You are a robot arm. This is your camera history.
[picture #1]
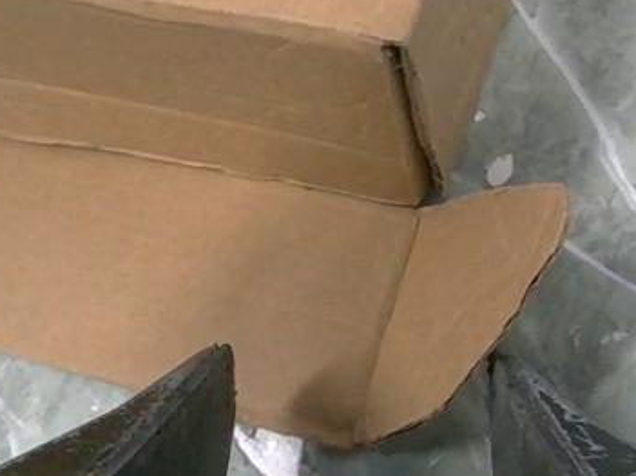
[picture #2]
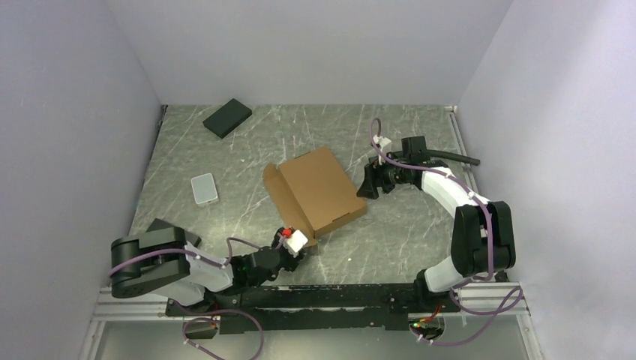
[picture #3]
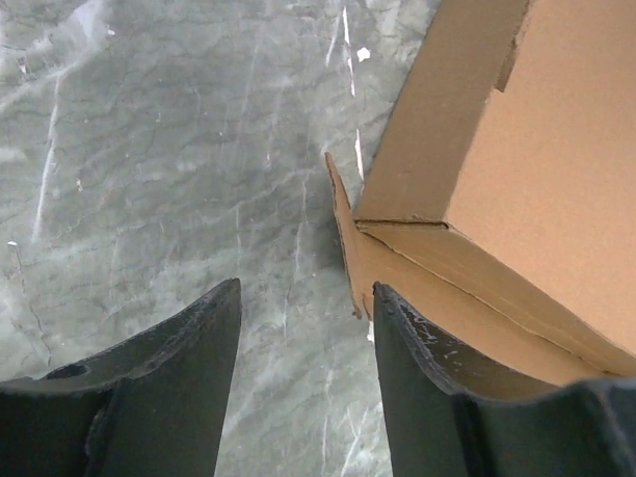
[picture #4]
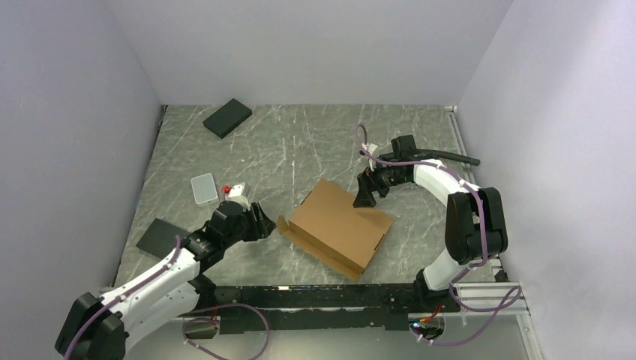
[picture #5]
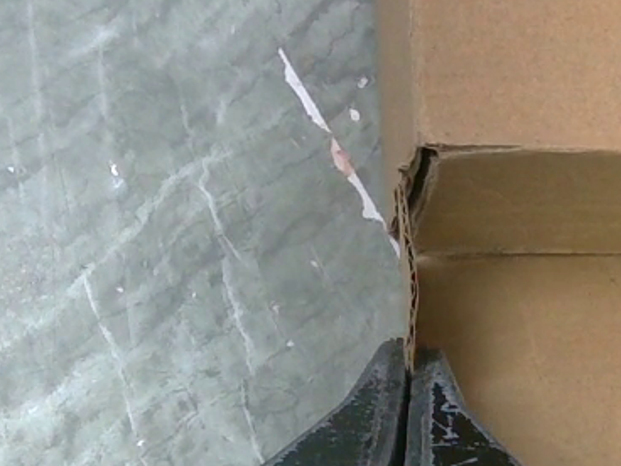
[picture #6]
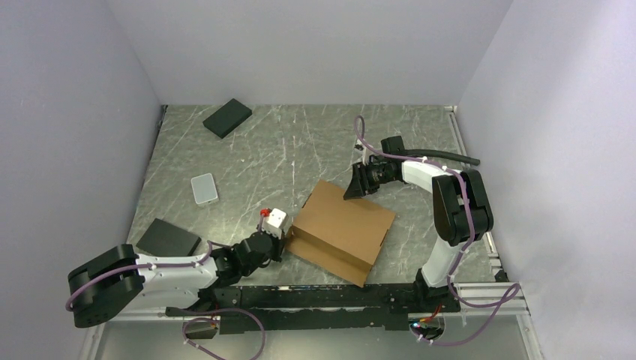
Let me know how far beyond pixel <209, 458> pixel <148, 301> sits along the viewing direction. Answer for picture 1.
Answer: 6.2 centimetres.
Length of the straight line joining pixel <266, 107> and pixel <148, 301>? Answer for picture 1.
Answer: 5.9 centimetres.
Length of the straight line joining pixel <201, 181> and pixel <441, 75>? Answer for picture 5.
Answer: 7.7 centimetres.
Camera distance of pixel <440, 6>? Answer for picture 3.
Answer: 24.1 centimetres.
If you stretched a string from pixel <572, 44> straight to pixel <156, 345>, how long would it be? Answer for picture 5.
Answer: 11.2 centimetres.
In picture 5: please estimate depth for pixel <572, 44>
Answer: 12.4 centimetres.
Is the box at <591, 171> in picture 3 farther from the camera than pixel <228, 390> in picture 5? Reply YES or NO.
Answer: YES.
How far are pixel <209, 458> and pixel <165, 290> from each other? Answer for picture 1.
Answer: 6.8 centimetres.
